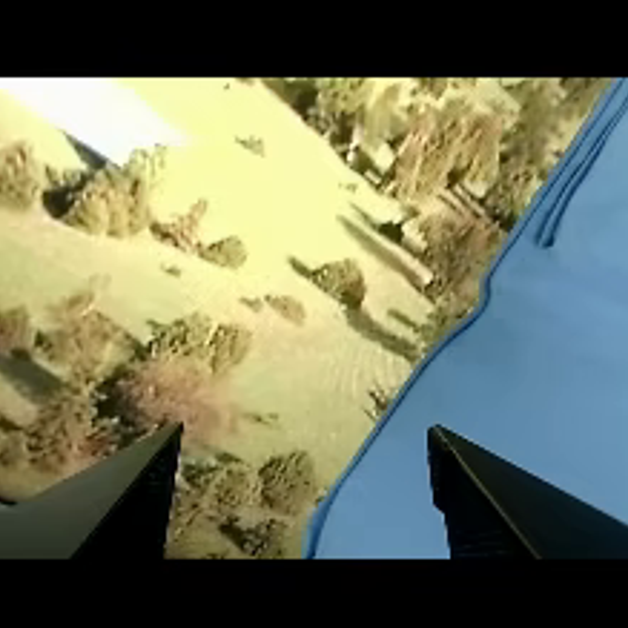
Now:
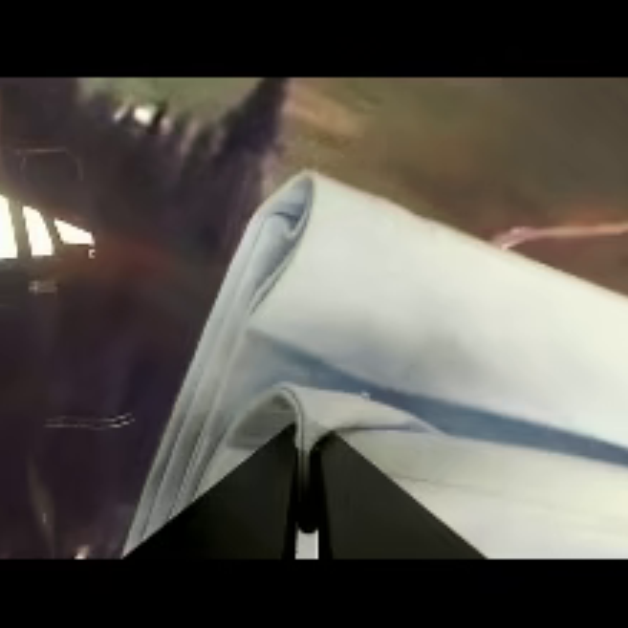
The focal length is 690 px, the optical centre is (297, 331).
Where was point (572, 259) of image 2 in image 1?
out of view
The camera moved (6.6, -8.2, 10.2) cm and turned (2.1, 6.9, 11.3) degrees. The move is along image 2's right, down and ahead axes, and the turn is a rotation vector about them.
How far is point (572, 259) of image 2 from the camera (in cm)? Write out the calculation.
In image 1: out of view, so can't triangulate
Depth by eye ≈ 22.3 cm
